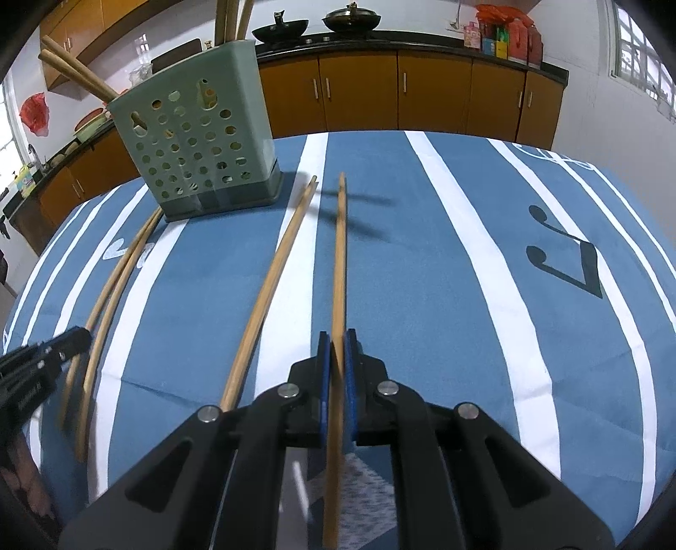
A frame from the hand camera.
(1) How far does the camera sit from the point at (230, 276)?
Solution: Maybe 0.167 metres.
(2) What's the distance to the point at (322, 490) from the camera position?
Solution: Depth: 0.084 metres.
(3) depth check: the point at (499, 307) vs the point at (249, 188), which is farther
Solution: That would be the point at (249, 188).
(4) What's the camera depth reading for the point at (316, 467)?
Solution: I'd say 0.092 metres.
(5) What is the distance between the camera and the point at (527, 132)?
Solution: 1.112 metres or so.
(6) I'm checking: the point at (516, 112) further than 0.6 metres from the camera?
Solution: yep
